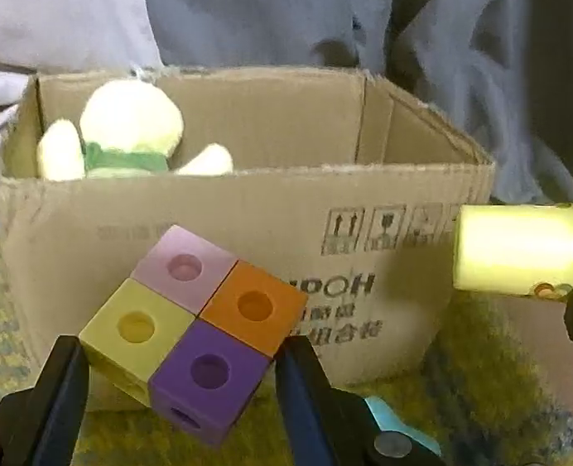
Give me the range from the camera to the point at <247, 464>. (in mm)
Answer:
around 251 mm
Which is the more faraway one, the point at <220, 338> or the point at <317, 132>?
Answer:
the point at <317, 132>
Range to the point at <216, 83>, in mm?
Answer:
around 316 mm
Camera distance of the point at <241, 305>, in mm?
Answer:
around 117 mm
